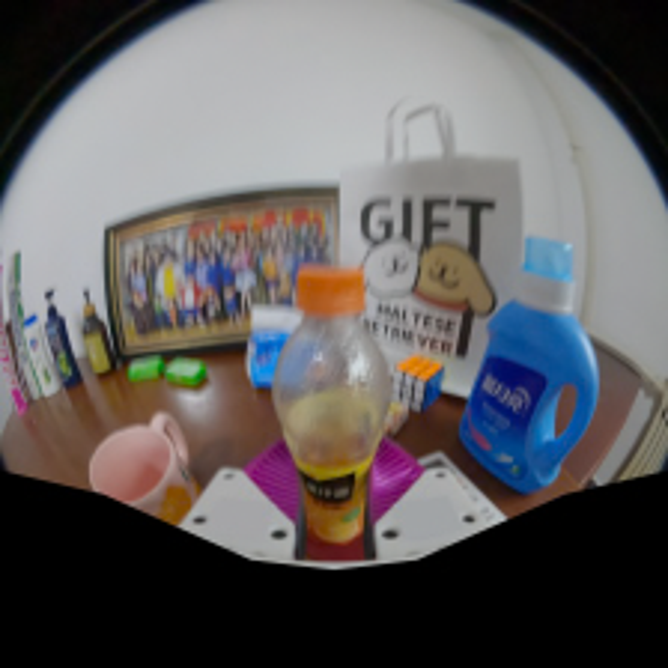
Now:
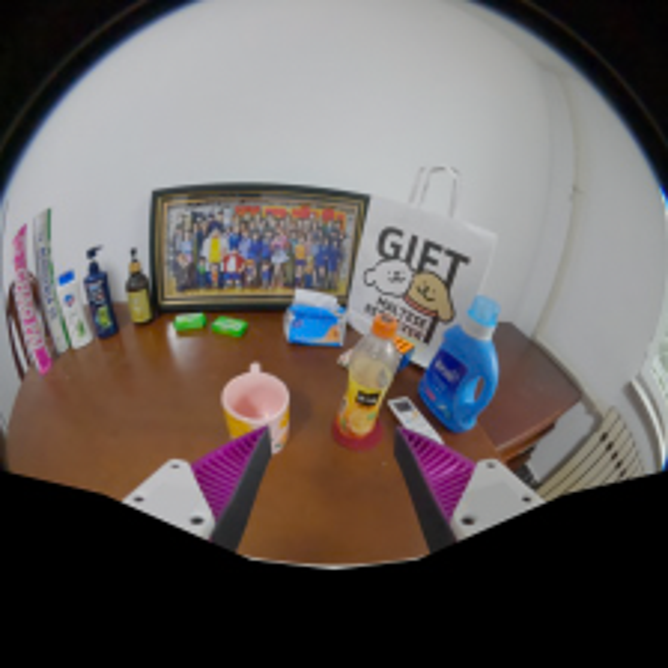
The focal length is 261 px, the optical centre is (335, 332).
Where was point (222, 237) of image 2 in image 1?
[175, 266]
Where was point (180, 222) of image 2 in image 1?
[133, 257]
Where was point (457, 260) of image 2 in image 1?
[477, 210]
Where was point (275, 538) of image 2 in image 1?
out of view
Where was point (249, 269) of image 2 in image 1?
[210, 301]
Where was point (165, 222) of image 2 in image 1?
[119, 259]
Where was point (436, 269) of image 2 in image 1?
[451, 235]
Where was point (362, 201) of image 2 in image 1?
[336, 190]
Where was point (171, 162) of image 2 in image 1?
[125, 195]
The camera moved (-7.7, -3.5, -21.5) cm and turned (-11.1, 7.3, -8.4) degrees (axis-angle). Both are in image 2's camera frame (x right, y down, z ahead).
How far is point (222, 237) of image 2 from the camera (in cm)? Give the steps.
In image 1: (175, 266)
Lens distortion: too large to triangulate
Depth ≈ 61.1 cm
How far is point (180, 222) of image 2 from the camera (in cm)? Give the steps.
In image 1: (133, 257)
Lens distortion: too large to triangulate
Depth ≈ 55.7 cm
